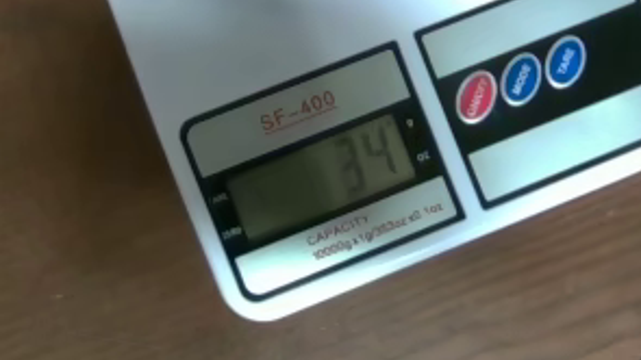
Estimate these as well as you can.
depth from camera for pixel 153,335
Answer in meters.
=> 0.212 meters
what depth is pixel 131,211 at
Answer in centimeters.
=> 21.6 centimeters
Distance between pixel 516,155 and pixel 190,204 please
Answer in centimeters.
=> 9.6 centimeters
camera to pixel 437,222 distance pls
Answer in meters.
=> 0.207 meters
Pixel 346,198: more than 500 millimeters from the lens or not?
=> No
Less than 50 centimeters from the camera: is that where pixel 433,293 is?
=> Yes
